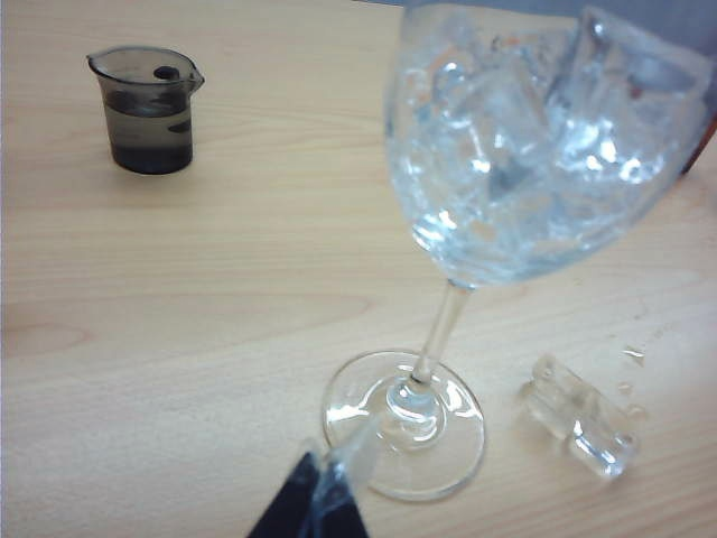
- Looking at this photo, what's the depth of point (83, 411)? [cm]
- 20 centimetres
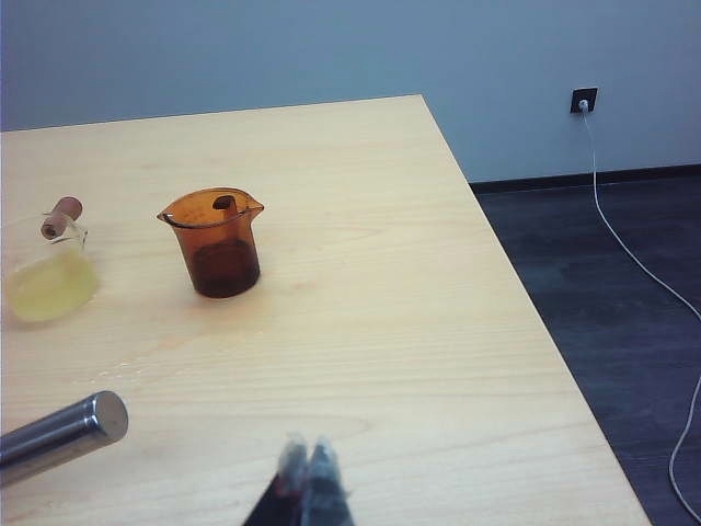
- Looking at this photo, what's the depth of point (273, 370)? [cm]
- 29 centimetres
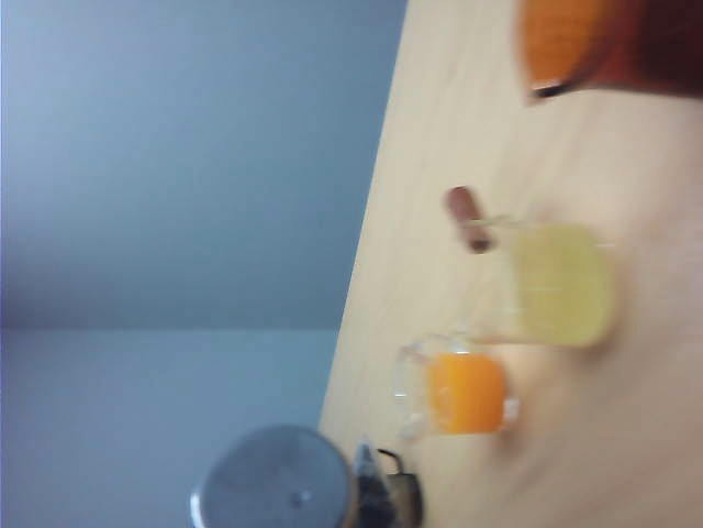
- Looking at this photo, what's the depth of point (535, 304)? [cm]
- 23 centimetres
